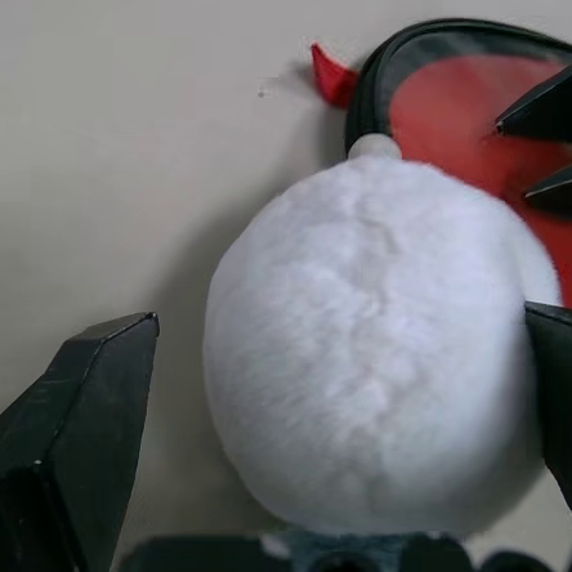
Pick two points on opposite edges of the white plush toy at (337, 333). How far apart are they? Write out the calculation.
Real span ≈ 5.8 cm
Edge pixels: (205, 321), (530, 351)
Span in pixels = √((530 - 205)² + (351 - 321)²) = 326 px
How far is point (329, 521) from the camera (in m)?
0.076
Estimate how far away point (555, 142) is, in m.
0.182
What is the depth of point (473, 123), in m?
0.183
